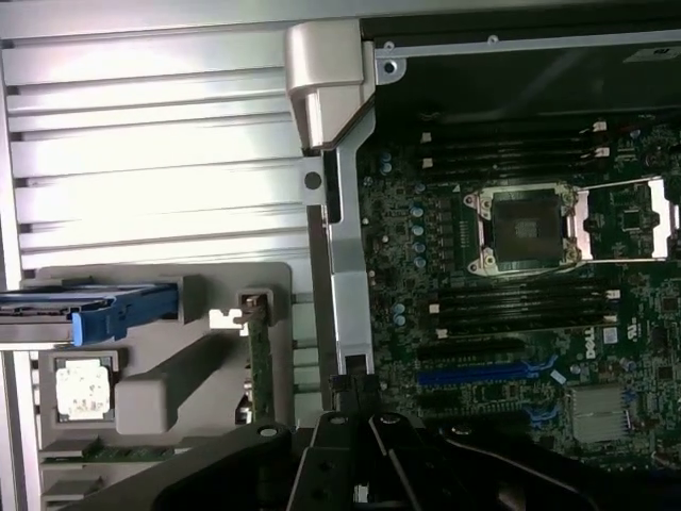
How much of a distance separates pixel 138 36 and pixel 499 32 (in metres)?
0.312

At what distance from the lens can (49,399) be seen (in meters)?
0.356

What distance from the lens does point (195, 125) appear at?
36.4 centimetres

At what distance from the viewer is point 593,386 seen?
1.139ft

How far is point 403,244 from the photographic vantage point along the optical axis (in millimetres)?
349

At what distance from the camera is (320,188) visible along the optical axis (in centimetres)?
21.2

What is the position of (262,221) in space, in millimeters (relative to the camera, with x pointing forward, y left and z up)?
(366, 67, 34)

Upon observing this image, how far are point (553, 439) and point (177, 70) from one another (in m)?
0.455

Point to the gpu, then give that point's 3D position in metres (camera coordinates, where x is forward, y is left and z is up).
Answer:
[255,357], at (0.289, 0.058, -0.067)

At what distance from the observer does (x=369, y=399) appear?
0.132 m

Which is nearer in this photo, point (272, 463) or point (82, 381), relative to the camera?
point (272, 463)

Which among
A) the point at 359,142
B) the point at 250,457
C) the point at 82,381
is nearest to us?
the point at 250,457

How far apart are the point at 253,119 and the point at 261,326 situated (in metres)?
0.181

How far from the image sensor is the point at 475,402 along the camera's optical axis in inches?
13.94

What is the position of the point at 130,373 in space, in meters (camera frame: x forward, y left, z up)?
(0.360, 0.181, -0.097)

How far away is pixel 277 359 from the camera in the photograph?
0.365 metres

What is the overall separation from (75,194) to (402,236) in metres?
0.289

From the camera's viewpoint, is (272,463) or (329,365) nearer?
(272,463)
